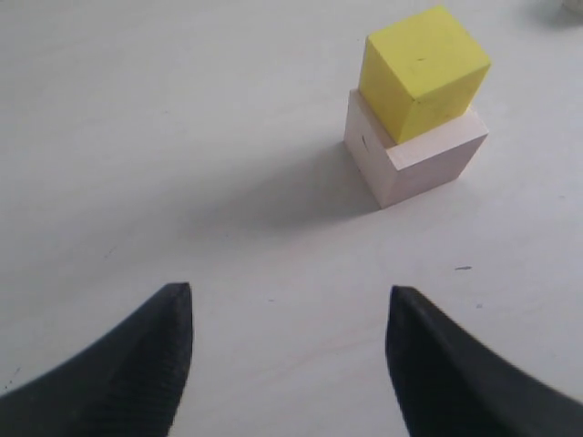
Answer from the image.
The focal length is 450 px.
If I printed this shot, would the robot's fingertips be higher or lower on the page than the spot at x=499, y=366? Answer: higher
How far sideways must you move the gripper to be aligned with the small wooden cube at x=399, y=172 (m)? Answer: 0.081 m to the right
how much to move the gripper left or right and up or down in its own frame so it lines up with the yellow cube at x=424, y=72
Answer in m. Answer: 0.085 m to the right, 0.046 m up
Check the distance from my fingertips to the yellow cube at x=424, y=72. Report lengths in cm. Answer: 22.3 cm
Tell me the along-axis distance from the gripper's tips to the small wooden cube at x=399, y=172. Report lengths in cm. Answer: 22.1 cm
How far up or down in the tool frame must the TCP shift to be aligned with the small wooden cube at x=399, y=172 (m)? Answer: 0.028 m down
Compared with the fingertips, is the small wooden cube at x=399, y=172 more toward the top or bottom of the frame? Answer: top
